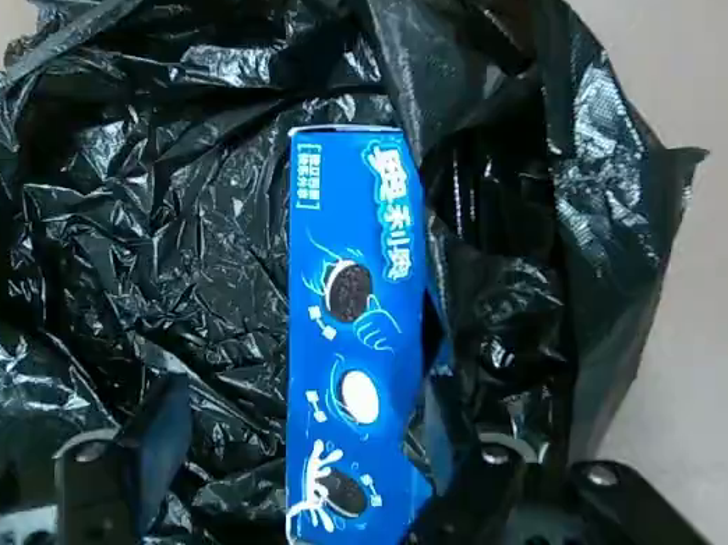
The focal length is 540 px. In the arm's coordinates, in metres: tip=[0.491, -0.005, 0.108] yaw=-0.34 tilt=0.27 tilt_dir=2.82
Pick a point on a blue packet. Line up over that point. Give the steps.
Blue packet: at (356, 488)
Spot straight below the gripper: (352, 337)
Error right in the picture ≈ 0.001 m
Error up in the picture ≈ -0.063 m
Picture right, in the arm's axes = (cos(yaw), sin(yaw)) = (cos(-0.34), sin(-0.34)) = (0.943, -0.333)
Picture up, in the arm's axes = (-sin(yaw), cos(yaw)) = (0.333, 0.943)
Move = error right * picture right + error up * picture up = 0.001 * (0.943, -0.333) + (-0.063) * (0.333, 0.943) = (-0.020, -0.060) m
Target = tip + move = (0.491, -0.005) + (-0.020, -0.060) = (0.471, -0.065) m
Distance to move = sqrt((-0.020)^2 + (-0.060)^2) = 0.063 m
Already lined up (within 0.02 m)? 0.063 >= 0.02, so no
